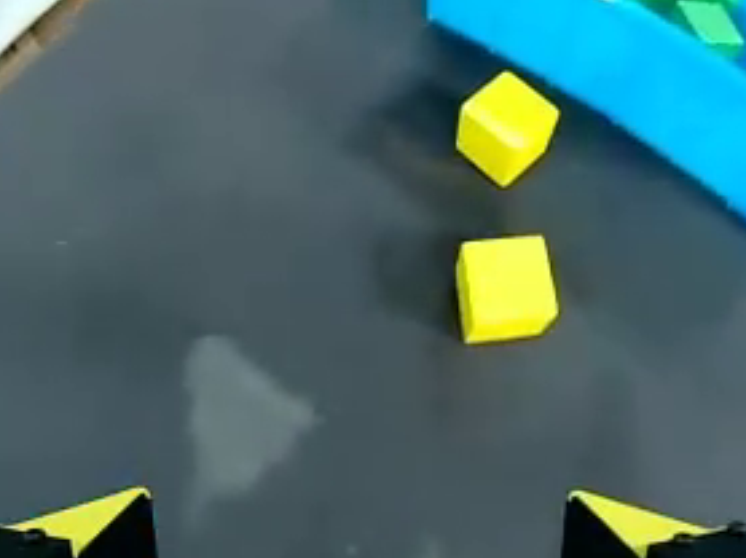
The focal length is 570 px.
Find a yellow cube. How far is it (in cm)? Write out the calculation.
Position in the image: (505, 288)
Opposite edges: (460, 294), (551, 284)
Size in the image = √((551 − 460)² + (294 − 284)²) = 92 px
Physical size ≈ 3.3 cm
Depth = focal length × physical size ÷ size in the image = 570 × 3.3 ÷ 92 = 20.4 cm
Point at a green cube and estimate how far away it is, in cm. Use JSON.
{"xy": [709, 20], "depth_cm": 22.1}
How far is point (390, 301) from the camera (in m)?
0.225
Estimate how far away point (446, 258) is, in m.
0.229
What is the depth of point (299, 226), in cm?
23.8
